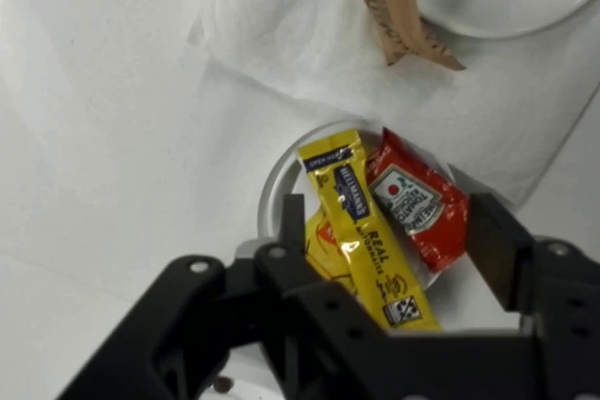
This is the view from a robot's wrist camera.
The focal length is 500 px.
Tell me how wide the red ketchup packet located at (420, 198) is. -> Around 28 millimeters
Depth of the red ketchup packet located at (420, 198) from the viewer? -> Around 219 millimeters
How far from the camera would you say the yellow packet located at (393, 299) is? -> Around 224 millimeters
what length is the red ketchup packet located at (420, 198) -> Around 61 millimeters
